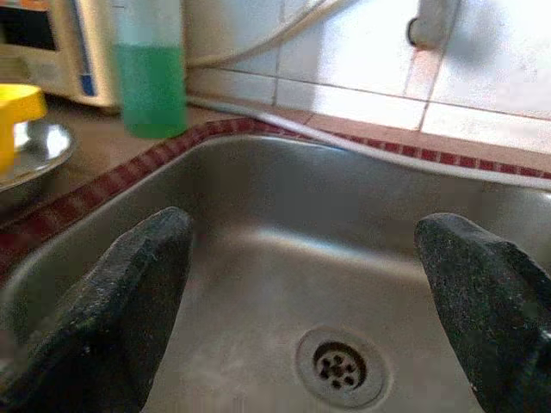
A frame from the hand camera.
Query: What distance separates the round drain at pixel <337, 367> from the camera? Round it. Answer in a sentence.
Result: The z-distance from the camera to the round drain at pixel <337, 367> is 32 cm.
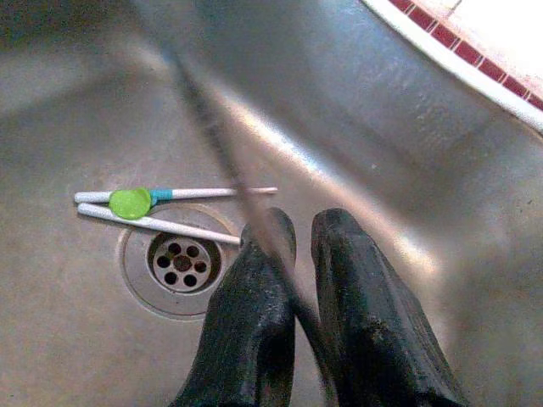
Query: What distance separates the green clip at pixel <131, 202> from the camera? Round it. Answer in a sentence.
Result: The z-distance from the camera to the green clip at pixel <131, 202> is 24 cm.
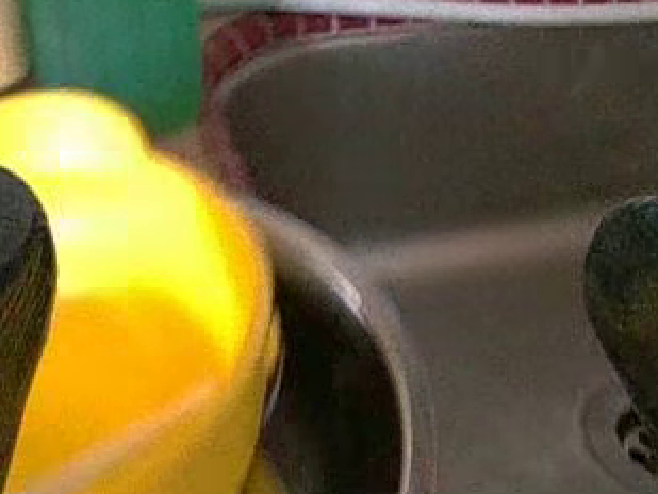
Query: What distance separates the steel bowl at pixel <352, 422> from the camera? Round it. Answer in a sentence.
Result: The z-distance from the camera to the steel bowl at pixel <352, 422> is 17 cm.
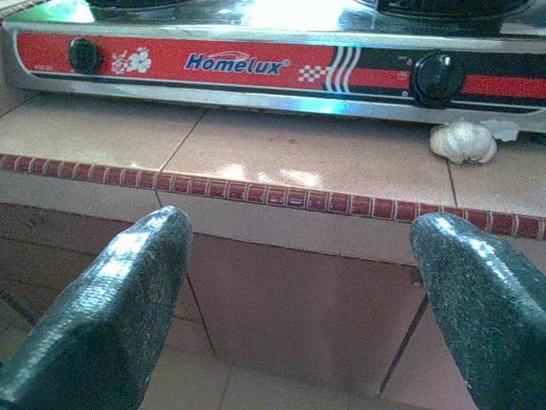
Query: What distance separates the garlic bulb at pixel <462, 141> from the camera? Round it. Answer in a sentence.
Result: The z-distance from the camera to the garlic bulb at pixel <462, 141> is 30 cm.
